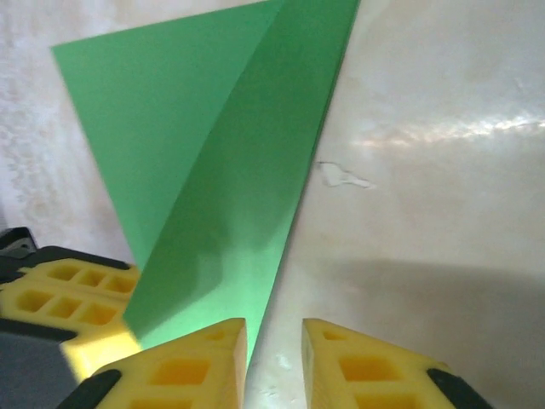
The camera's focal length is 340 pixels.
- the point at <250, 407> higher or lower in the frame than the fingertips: lower
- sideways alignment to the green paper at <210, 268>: 2 centimetres to the left
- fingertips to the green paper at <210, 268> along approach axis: 3 centimetres
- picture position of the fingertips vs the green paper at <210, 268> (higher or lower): lower
